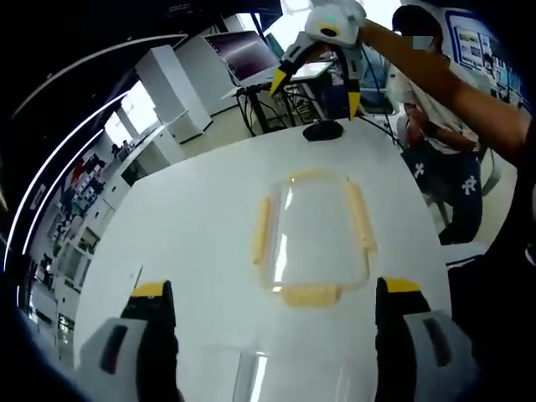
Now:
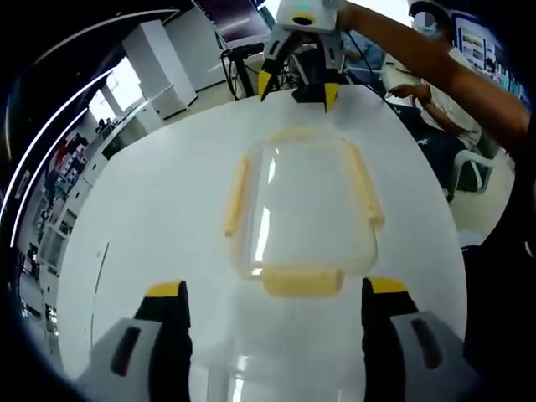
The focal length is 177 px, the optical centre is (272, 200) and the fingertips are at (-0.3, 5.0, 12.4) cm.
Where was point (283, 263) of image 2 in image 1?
[297, 283]
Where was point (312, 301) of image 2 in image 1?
[318, 310]
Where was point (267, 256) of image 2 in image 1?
[285, 277]
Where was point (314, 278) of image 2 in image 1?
[319, 293]
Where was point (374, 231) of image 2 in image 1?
[367, 257]
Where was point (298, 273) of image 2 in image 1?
[308, 290]
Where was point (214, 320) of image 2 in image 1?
[243, 326]
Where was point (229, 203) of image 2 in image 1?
[255, 236]
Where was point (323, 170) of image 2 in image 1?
[330, 208]
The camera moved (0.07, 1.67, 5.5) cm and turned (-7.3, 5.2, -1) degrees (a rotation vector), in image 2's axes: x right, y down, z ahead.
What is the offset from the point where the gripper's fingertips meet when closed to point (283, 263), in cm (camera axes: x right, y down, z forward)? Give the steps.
Same point in image 1: (297, 283)
Lens distortion: small
Corrected for the turn = (297, 283) rotated by (7.3, -5.2, 1) degrees = (279, 257)
Disparity in y = 257 − 263 = -6 px, too small to triangulate
Estimated depth ≈ 15.5 cm
Right of the camera ≈ 1.0 cm
Down from the camera ≈ 5.8 cm
From the fingertips = (right, down, depth) − fingertips = (1.0, 5.8, 15.5) − (-0.3, 5.0, 12.4) = (1.3, 0.8, 3.1) cm
Between the fingers? no
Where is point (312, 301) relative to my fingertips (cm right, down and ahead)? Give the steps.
Same point in image 1: (318, 310)
Lens distortion: too large to triangulate
Estimated depth ≈ 13.0 cm
Right of the camera ≈ 3.4 cm
Down from the camera ≈ 8.7 cm
From the fingertips = (right, down, depth) − fingertips = (3.4, 8.7, 13.0) − (-0.3, 5.0, 12.4) = (3.7, 3.7, 0.6) cm
Between the fingers? no
